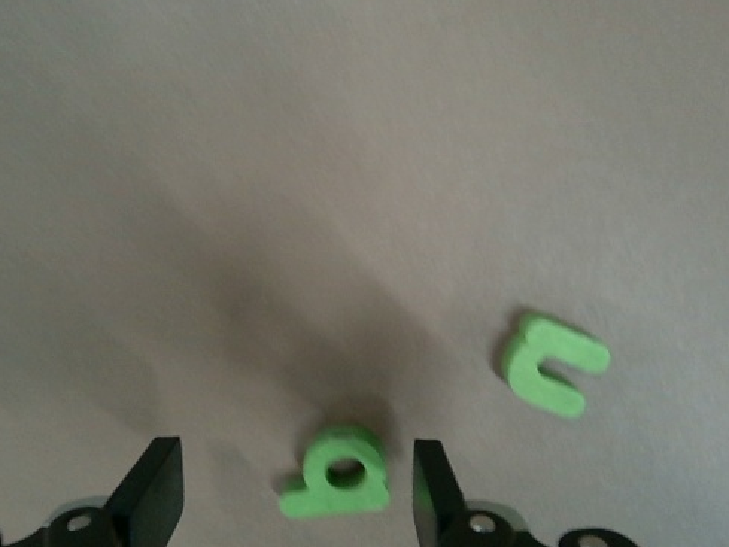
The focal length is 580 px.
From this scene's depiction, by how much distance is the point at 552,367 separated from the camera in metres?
0.17

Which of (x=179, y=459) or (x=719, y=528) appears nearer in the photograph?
(x=179, y=459)

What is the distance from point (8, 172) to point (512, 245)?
142mm

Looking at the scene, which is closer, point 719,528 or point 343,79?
point 343,79

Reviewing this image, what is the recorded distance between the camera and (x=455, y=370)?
6.61 inches

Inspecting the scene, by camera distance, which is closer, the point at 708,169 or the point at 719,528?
the point at 708,169

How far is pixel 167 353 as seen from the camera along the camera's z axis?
0.547 ft

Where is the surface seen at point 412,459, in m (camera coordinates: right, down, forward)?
(0.014, 0.055, 0.173)

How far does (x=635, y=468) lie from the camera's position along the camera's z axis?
17.4 cm

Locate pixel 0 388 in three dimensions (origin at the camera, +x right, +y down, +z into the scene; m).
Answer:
(-0.111, 0.035, 0.169)

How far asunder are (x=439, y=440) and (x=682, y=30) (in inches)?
4.84

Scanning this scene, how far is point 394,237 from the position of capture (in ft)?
0.53

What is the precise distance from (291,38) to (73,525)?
0.407ft

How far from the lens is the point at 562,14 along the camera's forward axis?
0.15 metres

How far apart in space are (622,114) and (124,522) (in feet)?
0.51

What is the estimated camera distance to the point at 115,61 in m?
0.15

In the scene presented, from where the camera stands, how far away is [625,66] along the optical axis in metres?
0.15

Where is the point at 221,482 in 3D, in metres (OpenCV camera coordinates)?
(-0.044, 0.064, 0.174)

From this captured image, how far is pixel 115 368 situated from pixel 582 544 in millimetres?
130

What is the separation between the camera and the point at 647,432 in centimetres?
17.2

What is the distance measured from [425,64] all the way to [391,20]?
1.4 centimetres
